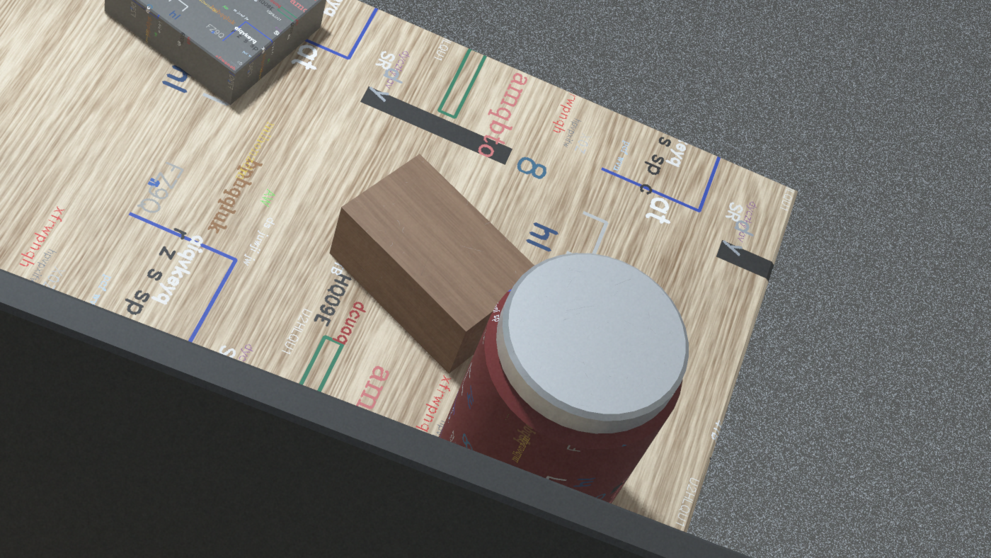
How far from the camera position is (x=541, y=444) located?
687 millimetres

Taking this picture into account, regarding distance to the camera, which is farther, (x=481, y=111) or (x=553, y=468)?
(x=481, y=111)

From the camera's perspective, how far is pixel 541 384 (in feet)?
2.20

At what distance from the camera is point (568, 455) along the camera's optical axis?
2.259 feet

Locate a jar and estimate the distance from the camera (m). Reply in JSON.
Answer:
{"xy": [573, 374], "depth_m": 0.675}

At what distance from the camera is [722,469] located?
1848mm

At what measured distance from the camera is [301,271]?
844 mm

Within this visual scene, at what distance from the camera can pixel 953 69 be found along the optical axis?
2.24m

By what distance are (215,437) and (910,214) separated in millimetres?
1850

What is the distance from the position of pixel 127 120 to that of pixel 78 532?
1.661 ft

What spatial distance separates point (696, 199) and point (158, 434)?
0.61m

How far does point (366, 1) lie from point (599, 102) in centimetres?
30.6

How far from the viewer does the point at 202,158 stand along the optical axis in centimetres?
86.6

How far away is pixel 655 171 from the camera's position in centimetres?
92.5

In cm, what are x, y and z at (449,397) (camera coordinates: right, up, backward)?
(-2.2, -5.6, -82.5)

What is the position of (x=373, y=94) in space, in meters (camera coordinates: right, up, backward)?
(-0.064, 0.097, -0.910)

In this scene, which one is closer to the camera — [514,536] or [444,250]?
[514,536]

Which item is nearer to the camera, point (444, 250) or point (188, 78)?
point (444, 250)
